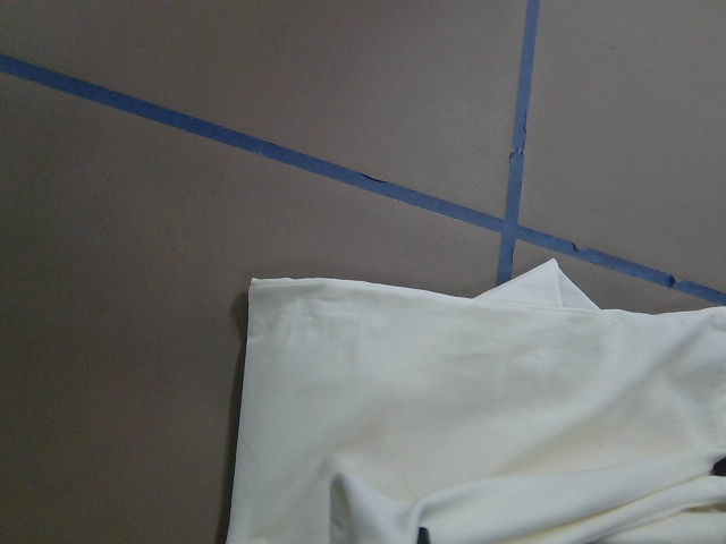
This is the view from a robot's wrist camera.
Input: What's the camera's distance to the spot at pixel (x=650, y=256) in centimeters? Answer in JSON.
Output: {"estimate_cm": 36.8}
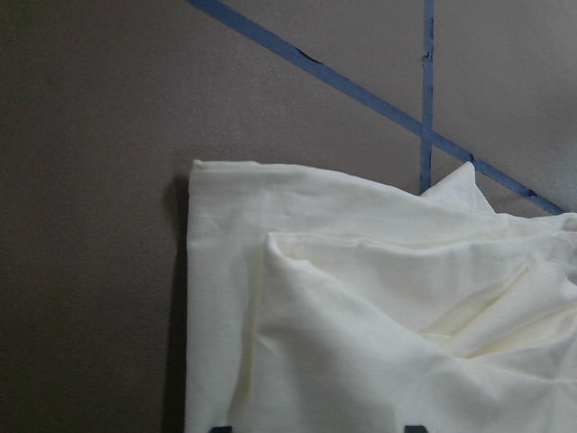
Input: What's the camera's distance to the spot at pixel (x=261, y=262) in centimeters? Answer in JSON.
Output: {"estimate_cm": 16.1}
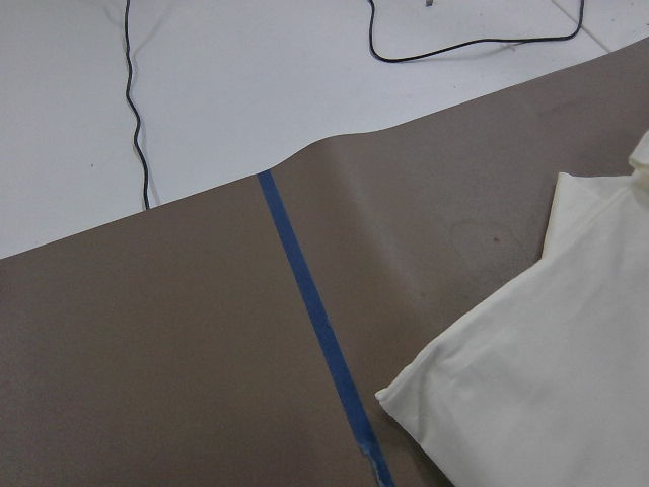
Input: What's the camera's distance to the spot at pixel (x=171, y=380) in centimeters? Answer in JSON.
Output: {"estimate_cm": 27.1}
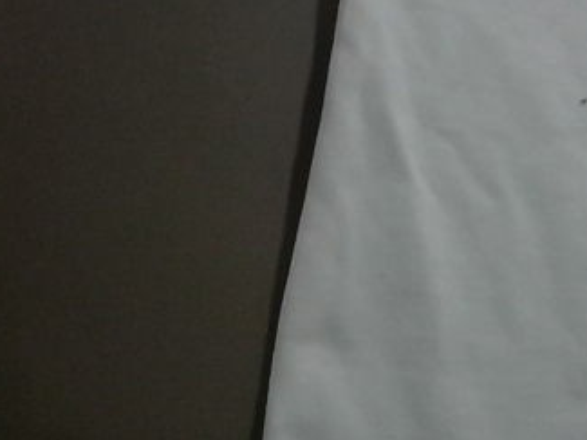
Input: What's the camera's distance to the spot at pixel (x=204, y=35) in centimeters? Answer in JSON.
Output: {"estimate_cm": 21.4}
